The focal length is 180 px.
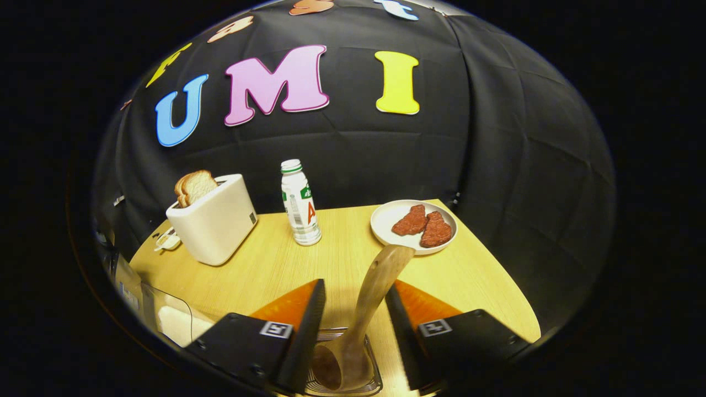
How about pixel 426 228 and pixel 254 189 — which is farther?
pixel 254 189

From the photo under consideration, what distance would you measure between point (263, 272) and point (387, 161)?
548mm

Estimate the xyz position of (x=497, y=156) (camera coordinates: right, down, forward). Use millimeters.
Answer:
(616, -226, 539)

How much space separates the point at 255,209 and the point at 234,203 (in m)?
0.25

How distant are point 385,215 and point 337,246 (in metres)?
0.16

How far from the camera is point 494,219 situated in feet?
2.02

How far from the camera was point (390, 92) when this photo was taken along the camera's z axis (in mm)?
488

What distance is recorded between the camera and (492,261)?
271 millimetres

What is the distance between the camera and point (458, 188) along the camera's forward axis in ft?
2.42

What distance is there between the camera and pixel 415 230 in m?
0.38

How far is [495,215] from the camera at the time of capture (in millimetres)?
612

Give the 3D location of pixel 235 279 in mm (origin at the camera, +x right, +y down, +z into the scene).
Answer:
(-249, 184, 275)

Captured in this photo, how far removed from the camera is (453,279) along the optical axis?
0.26 metres

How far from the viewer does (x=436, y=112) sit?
0.55 metres

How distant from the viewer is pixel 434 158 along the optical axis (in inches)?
25.19

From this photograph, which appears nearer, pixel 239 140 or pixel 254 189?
pixel 239 140

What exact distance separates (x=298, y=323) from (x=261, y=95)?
0.65 meters

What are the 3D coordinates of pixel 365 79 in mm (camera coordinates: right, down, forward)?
(42, -470, 454)

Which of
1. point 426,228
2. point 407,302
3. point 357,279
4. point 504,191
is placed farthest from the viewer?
point 504,191

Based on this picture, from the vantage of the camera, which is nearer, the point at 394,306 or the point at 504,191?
the point at 394,306

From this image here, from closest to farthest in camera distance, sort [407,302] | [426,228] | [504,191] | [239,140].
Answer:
1. [407,302]
2. [426,228]
3. [239,140]
4. [504,191]

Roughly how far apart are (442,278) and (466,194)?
0.63 m

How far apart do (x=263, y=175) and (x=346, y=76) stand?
0.47m
